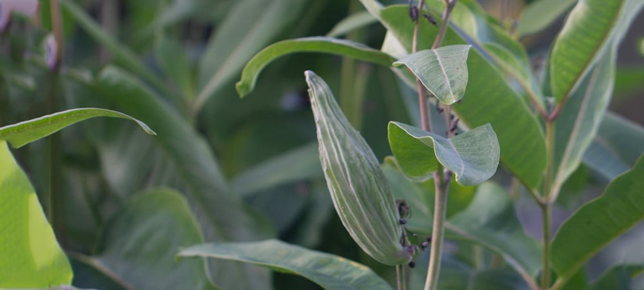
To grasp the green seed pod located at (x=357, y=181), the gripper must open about 2.3 cm.
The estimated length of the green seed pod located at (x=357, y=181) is 9.1 cm.
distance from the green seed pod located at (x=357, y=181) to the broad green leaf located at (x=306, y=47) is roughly 9.3 cm
